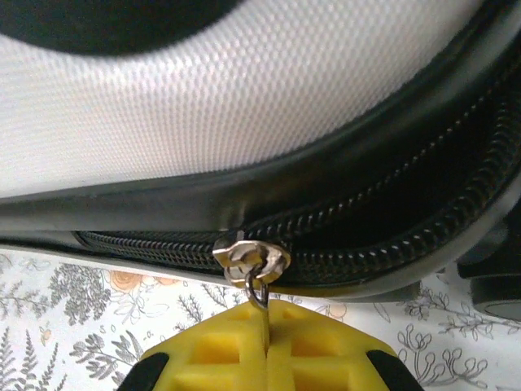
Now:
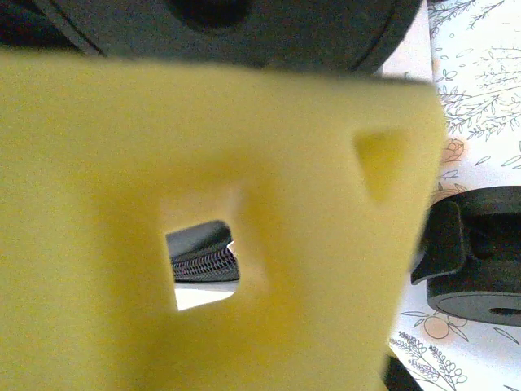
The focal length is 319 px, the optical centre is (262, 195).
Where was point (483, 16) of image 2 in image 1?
out of view
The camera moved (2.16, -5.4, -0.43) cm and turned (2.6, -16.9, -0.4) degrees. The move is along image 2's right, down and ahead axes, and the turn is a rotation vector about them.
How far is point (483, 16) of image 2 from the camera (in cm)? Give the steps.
In image 1: out of view, so can't triangulate
Depth by eye ≈ 22.9 cm
